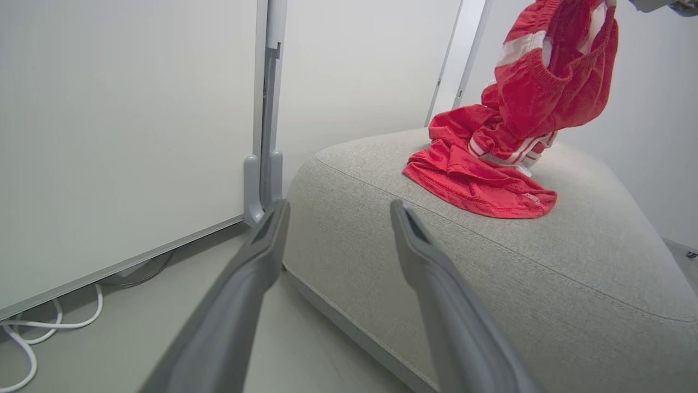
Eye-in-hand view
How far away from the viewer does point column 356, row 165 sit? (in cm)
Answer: Depth: 41.0 cm.
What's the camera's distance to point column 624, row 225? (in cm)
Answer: The depth is 32.1 cm.
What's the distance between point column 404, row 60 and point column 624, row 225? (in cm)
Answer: I'd say 91.4 cm.
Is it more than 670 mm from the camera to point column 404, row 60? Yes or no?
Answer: yes
